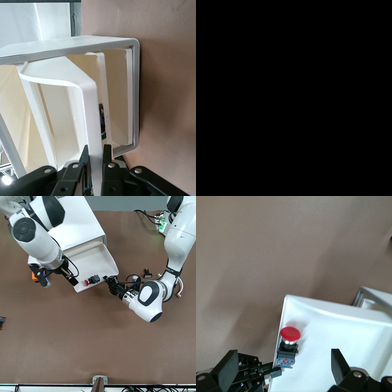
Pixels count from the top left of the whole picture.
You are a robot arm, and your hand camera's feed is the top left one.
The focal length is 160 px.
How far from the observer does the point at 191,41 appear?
207 millimetres

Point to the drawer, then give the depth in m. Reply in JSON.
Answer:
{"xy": [86, 106], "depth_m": 0.127}

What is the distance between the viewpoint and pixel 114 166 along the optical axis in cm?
11.6

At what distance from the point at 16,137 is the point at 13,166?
5.5 centimetres

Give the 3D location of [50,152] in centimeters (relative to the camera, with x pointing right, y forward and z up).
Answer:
(-10.1, 33.8, -11.5)

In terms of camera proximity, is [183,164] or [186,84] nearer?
[186,84]

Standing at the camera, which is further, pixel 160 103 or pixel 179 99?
pixel 160 103

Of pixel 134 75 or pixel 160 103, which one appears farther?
pixel 134 75

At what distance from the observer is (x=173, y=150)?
28.6 cm

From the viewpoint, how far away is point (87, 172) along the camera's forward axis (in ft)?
0.431

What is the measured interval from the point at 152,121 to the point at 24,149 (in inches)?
11.70

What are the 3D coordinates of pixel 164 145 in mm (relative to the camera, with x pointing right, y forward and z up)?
(134, 309, -95)

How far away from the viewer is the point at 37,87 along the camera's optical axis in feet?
0.993

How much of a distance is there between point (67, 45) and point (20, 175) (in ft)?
0.934

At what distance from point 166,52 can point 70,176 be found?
0.775 feet

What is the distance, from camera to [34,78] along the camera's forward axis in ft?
0.513

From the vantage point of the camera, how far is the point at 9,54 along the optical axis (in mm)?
276

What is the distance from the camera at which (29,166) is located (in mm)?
378
